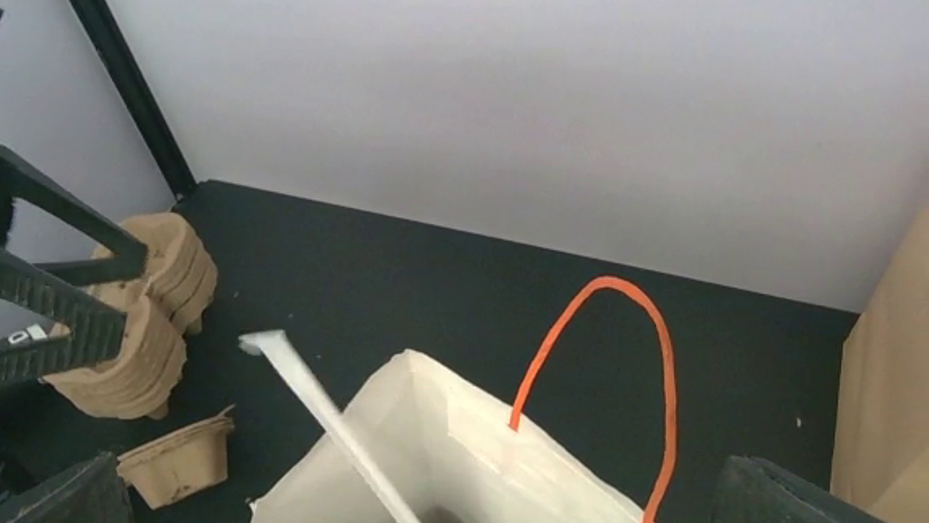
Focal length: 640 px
1. What is the forward (approach-axis) distance from the jaw tips to the white wrapped straw at 361,457?
(A) 0.107 m (B) 0.181 m
(B) 0.181 m
2. I need to center on the white wrapped straw at 361,457. Shift left or right?
(A) left (B) right
(A) left
